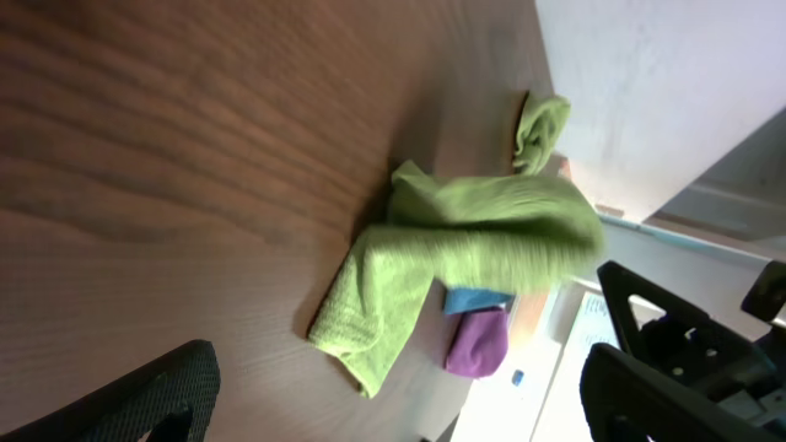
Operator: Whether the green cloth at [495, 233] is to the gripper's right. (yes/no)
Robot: yes
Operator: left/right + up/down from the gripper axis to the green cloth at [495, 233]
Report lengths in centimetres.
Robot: Move 7.5 cm to the right and 6.8 cm down.
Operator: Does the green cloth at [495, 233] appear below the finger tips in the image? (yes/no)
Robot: No.
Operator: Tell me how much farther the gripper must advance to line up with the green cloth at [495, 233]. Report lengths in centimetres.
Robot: The green cloth at [495, 233] is 19.4 cm ahead.
